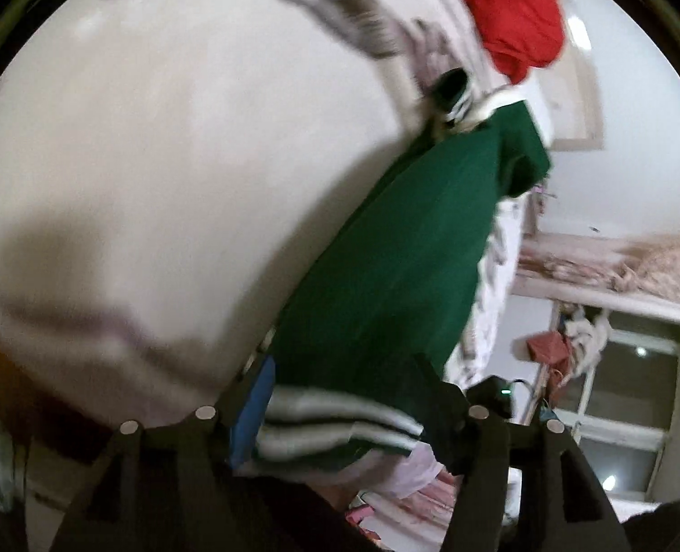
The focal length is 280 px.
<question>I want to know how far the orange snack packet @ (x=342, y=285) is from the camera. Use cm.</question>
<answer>not visible</answer>
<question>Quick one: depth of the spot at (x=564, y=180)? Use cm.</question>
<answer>135.0 centimeters</answer>
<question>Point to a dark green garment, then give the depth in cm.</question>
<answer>(x=396, y=258), 15.5 centimeters</answer>
